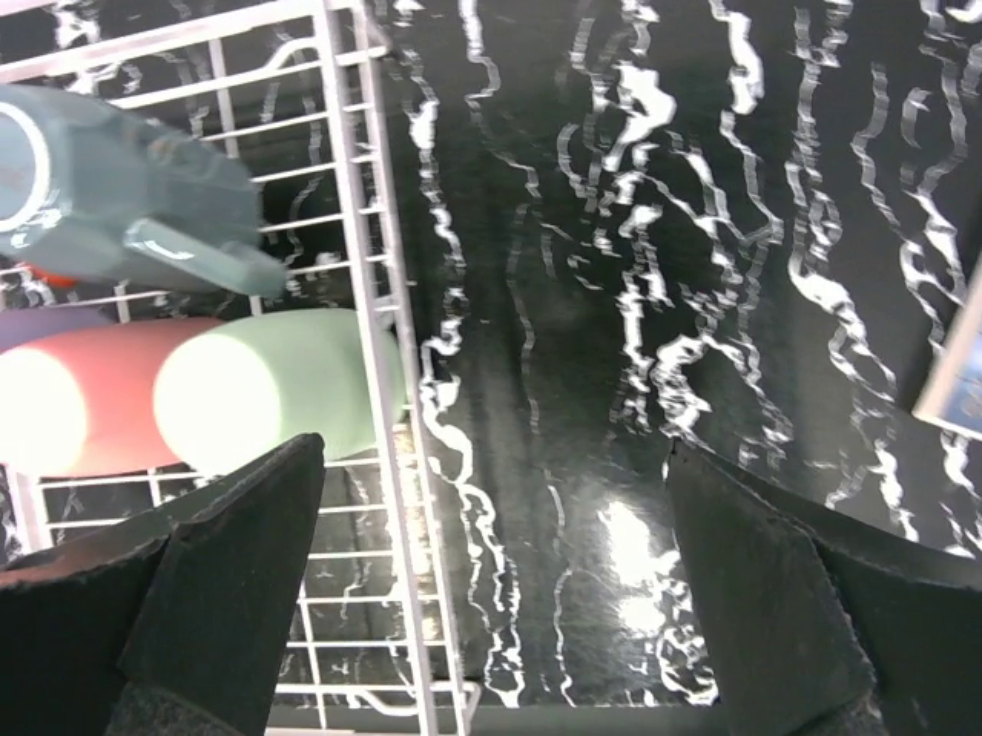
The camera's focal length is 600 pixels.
Q1. Put a dot at the midpoint of the green cup seen at [257, 382] and the pink cup seen at [77, 387]: is the pink cup seen at [77, 387] to the dot's left or right?
A1. Left

Q2. If the wrist camera were rolled a half turn about its viewing axis before the shot, which side of the green cup seen at [257, 382] would the pink cup seen at [77, 387] appear on, right or left?
A2. Right

Q3. After mirroring the image top-to-bottom, is the dark grey mug on the left or right side?
A3. Left

Q4. Would you disagree or agree that, from the camera's view, the dark grey mug is not on the gripper's left?
A4. Disagree

